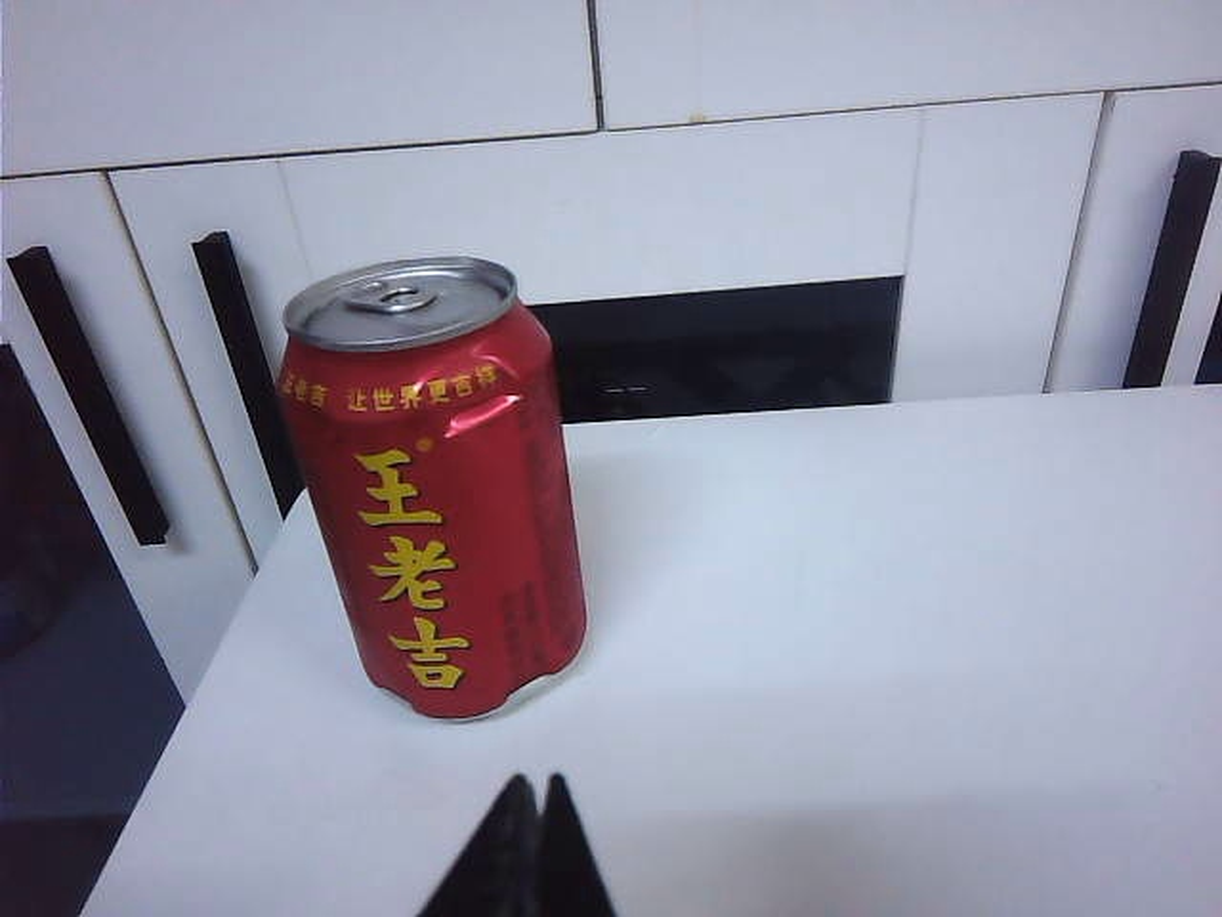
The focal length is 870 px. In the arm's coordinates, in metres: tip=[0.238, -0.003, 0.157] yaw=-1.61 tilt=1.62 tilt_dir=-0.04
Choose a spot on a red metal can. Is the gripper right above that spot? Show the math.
Red metal can: at (436, 488)
Where the gripper would land: below the image
Error right in the image: about -0.035 m
Error up in the image: about 0.102 m
Image right, in the arm's axes = (cos(yaw), sin(yaw)) = (cos(-1.61), sin(-1.61)) = (-0.039, -0.999)
Image up, in the arm's axes = (-sin(yaw), cos(yaw)) = (0.999, -0.039)
Move = error right * image right + error up * image up = -0.035 * (-0.039, -0.999) + 0.102 * (0.999, -0.039) = (0.103, 0.031) m
Target = tip + move = (0.238, -0.003) + (0.103, 0.031) = (0.341, 0.028) m
Length of the move = sqrt(0.103^2 + 0.031^2) = 0.108 m
Lined up (within 0.02 m)? 0.108 >= 0.02, so no
